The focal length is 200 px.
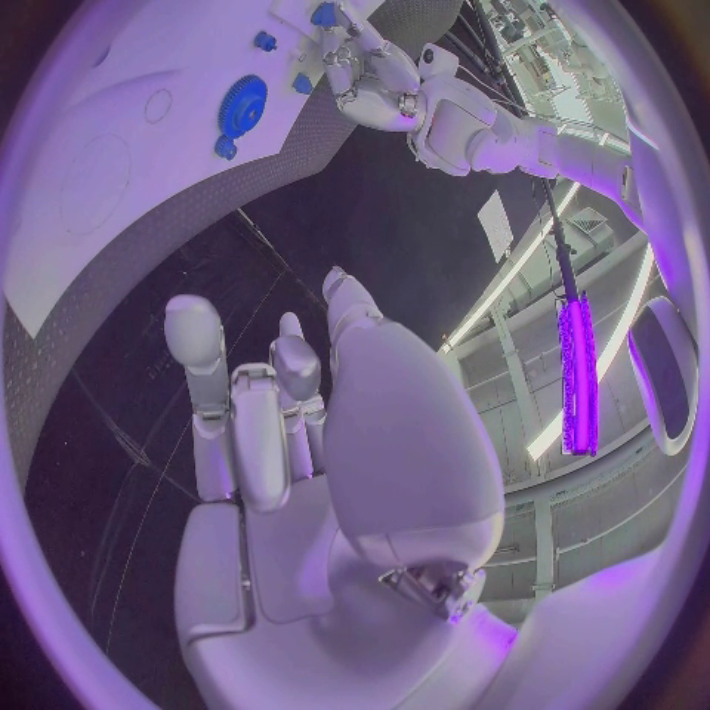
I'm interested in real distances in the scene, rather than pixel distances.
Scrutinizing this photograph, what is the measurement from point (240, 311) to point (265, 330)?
0.122 meters

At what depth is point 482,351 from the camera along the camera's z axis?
272.3cm

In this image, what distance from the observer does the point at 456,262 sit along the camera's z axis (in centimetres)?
101.4

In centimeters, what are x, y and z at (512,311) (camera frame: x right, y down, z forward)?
(262.4, -55.2, 253.2)

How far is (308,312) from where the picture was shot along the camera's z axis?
3.089 ft

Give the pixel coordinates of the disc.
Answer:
(243, 108)

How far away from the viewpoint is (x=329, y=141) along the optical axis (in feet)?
1.426

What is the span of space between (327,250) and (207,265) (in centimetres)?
55.2

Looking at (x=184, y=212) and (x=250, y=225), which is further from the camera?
(x=250, y=225)

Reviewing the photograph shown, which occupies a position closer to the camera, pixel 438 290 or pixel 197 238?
pixel 197 238

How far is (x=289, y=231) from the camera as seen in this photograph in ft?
2.846

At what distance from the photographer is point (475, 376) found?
2751 millimetres

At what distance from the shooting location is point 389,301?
3.551ft

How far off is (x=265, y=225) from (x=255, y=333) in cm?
44.1

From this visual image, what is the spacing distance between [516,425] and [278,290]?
2846 millimetres

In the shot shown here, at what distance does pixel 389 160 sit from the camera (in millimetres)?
771

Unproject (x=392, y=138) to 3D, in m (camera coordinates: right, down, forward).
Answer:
(0.204, -0.806, 0.706)
